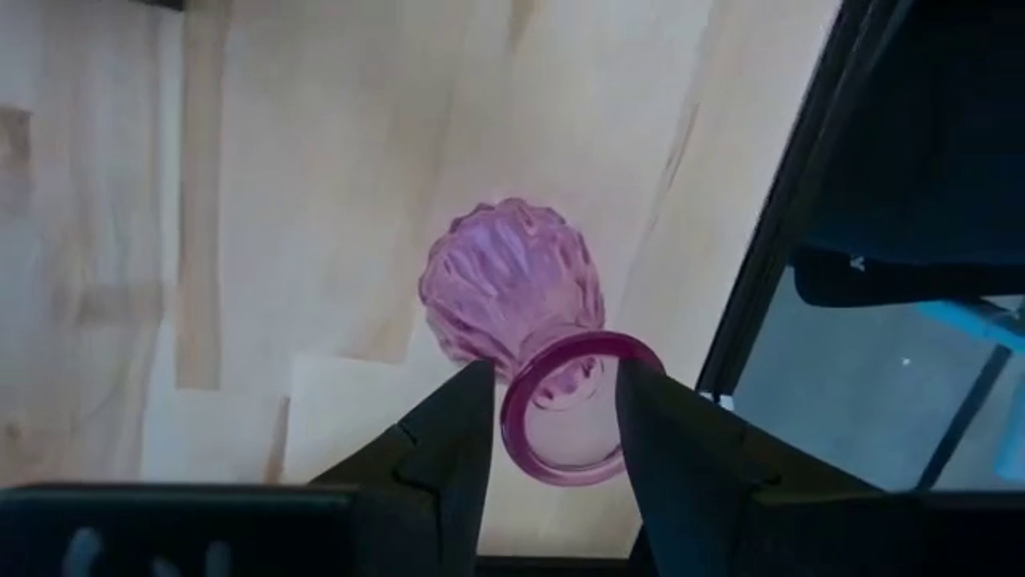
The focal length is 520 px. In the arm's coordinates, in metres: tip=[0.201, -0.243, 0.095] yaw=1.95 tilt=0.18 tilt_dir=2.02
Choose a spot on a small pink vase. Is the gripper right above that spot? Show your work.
Small pink vase: pixel (516, 297)
Spot straight below the gripper: (560, 376)
Error right in the image ~ -0.004 m
Error up in the image ~ 0.006 m
Image right, in the arm's axes = (cos(yaw), sin(yaw)) = (cos(1.95), sin(1.95)) = (-0.370, 0.929)
Image up, in the arm's axes = (-sin(yaw), cos(yaw)) = (-0.929, -0.370)
Move = error right * image right + error up * image up = -0.004 * (-0.370, 0.929) + 0.006 * (-0.929, -0.370) = (-0.004, -0.006) m
New position = tip + move = (0.201, -0.243) + (-0.004, -0.006) = (0.197, -0.249) m
Length of the move = sqrt((-0.004)**2 + (-0.006)**2) = 0.007 m
Lined up (within 0.02 m)? 0.007 < 0.02, so yes
